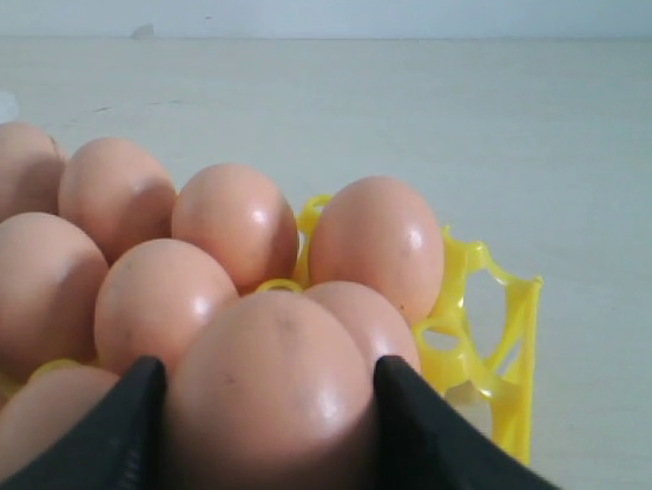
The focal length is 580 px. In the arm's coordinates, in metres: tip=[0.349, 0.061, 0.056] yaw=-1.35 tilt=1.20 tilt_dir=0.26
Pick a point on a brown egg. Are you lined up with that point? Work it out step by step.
Brown egg: at (269, 423)
Where the gripper would land if it went straight down: (269, 397)
Gap right in the image ≈ 0.002 m
Gap up in the image ≈ -0.020 m
Image right, in the arm's axes = (cos(yaw), sin(yaw)) = (cos(-1.35), sin(-1.35)) = (0.219, -0.976)
Image up, in the arm's axes = (-sin(yaw), cos(yaw)) = (0.976, 0.219)
Move = gap right × image right + gap up × image up = 0.002 × (0.219, -0.976) + (-0.020) × (0.976, 0.219) = (-0.019, -0.006) m
Target = tip + move = (0.349, 0.061) + (-0.019, -0.006) = (0.330, 0.055) m
Length of the move = √((-0.019)² + (-0.006)²) = 0.01992 m
Lined up (within 0.02 m)? 0.01992 < 0.02, so yes
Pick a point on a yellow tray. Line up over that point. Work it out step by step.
Yellow tray: at (487, 327)
Where the gripper would land if it went straight down: (269, 397)
Gap right in the image ≈ 0.077 m
Gap up in the image ≈ 0.078 m
Image right, in the arm's axes = (cos(yaw), sin(yaw)) = (cos(-1.35), sin(-1.35)) = (0.219, -0.976)
Image up, in the arm's axes = (-sin(yaw), cos(yaw)) = (0.976, 0.219)
Move = gap right × image right + gap up × image up = 0.077 × (0.219, -0.976) + 0.078 × (0.976, 0.219) = (0.093, -0.058) m
Target = tip + move = (0.349, 0.061) + (0.093, -0.058) = (0.442, 0.003) m
Length of the move = √(0.093² + (-0.058)²) = 0.110 m
Lined up to begin with (within 0.02 m)? 0.110 ≥ 0.02, so no
